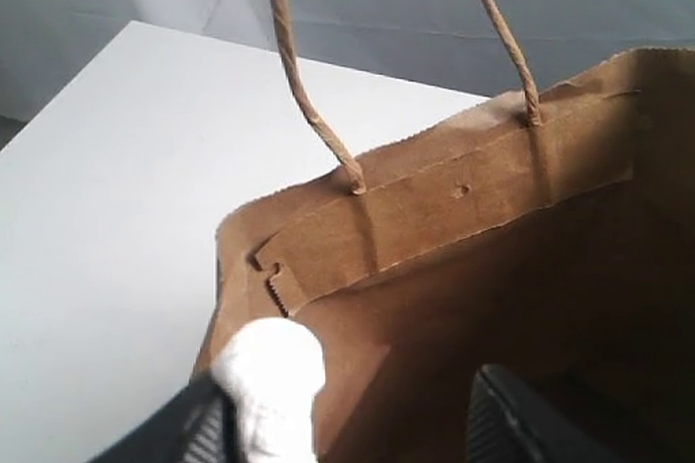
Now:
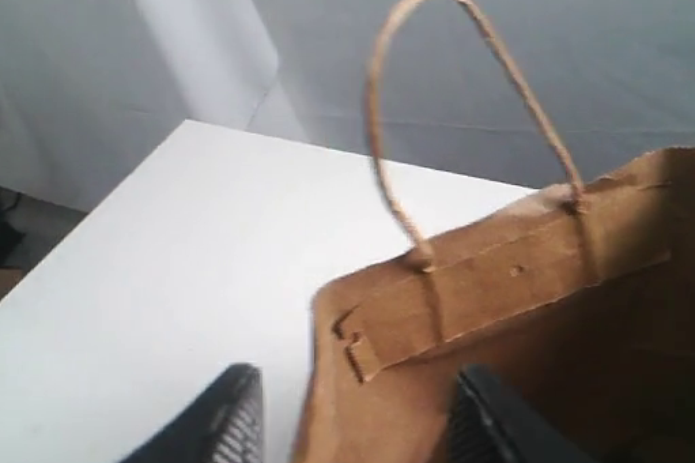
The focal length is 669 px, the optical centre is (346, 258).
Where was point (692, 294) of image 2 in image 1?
[656, 219]
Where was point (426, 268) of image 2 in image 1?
[356, 190]
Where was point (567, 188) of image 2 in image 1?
[522, 96]
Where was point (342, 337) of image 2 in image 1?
[260, 268]
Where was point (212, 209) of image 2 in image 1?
[156, 120]
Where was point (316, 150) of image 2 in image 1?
[269, 57]
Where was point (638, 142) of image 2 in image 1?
[614, 53]
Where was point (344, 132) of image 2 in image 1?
[306, 38]
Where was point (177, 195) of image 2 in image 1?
[118, 105]
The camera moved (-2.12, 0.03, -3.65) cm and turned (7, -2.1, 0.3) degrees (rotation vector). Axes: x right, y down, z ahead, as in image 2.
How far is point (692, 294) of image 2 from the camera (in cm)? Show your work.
Match in image 1: (656, 219)
Lens distortion: small
Without the rotation = (656, 219) rotated by (-7, 2.1, -0.3) degrees = (686, 299)
Shift in x = 686 − 692 = -6 px, too small to triangulate
Depth ≈ 31.5 cm
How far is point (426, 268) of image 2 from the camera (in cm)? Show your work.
Match in image 1: (356, 190)
Lens distortion: small
Without the rotation = (356, 190) rotated by (-7, 2.1, -0.3) degrees = (380, 272)
Shift in x = 380 − 426 = -46 px
Pixels from centre = 380 − 346 = 34 px
Depth = (focal length × move right − pixels from centre × move ahead) ÷ shift = (669 × (-2.12) − 34 × (-3.65)) ÷ (-46) = (-1418.28 − (-124.1)) ÷ (-46) = -1294.18 ÷ (-46) = 28.1 cm
